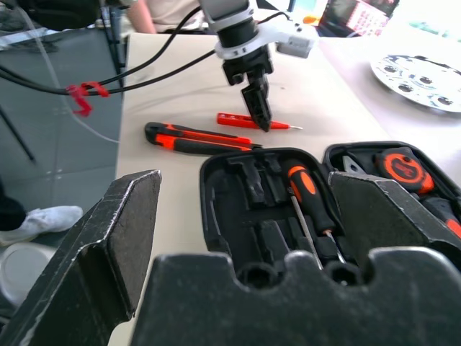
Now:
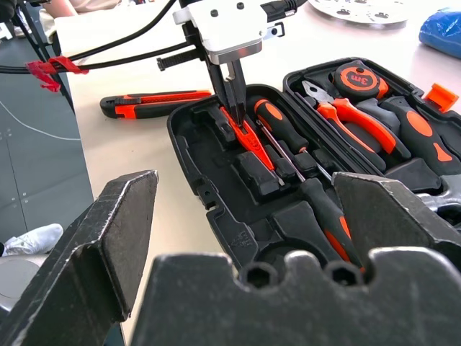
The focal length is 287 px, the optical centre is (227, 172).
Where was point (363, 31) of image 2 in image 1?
[421, 113]
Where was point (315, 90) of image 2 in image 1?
[355, 169]
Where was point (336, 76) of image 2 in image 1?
[380, 159]
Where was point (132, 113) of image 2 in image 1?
[171, 144]
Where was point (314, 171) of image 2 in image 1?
[332, 260]
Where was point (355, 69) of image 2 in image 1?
[402, 157]
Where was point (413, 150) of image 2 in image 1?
hidden
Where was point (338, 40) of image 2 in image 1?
[393, 117]
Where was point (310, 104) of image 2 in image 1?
hidden
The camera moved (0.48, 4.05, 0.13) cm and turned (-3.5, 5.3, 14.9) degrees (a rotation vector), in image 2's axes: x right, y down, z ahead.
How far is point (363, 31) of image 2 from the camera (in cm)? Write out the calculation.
Same point in image 1: (421, 113)
Lens distortion: small
With the camera's turn undone = (421, 113) rotated by (3.5, -5.3, -14.9) degrees = (365, 55)
Disparity in y = 55 - 31 = 24 px
Pixels from centre = 55 - 172 = -117 px
Depth = (focal length * move down - pixels from centre * move ahead) / disparity = (287 * 4.05 - (-117) * 0.13) / 24 = (1162.35 - (-15.21)) / 24 = 1177.56 / 24 = 49.1 cm
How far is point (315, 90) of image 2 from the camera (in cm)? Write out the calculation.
Same point in image 1: (355, 169)
Lens distortion: small
With the camera's turn undone = (355, 169) rotated by (3.5, -5.3, -14.9) degrees = (318, 124)
Disparity in y = 124 - 90 = 34 px
Pixels from centre = 124 - 172 = -48 px
Depth = (focal length * move down - pixels from centre * move ahead) / disparity = (287 * 4.05 - (-48) * 0.13) / 34 = (1162.35 - (-6.24)) / 34 = 1168.59 / 34 = 34.4 cm
